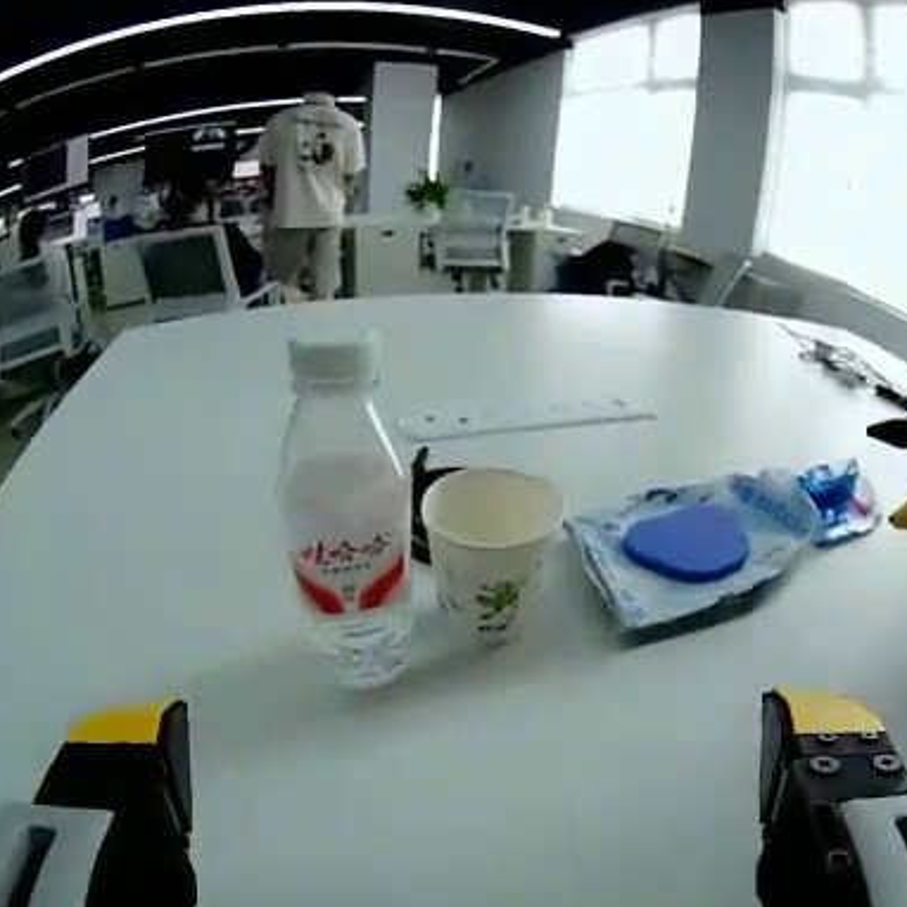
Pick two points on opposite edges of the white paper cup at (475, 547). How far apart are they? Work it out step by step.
Physical size ≈ 5.8 cm
Opposite edges: (428, 530), (539, 570)
Apparent size = √((539 - 428)² + (570 - 530)²) = 118 px
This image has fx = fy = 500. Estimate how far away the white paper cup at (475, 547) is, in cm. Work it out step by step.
Depth = focal length × physical size / apparent size = 500 × 5.8 / 118 = 24.6 cm
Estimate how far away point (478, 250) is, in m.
3.00
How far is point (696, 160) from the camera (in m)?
2.36
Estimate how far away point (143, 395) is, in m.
0.53
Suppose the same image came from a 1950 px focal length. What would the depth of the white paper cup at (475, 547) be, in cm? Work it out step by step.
Depth = focal length × physical size / apparent size = 1950 × 5.8 / 118 = 95.8 cm
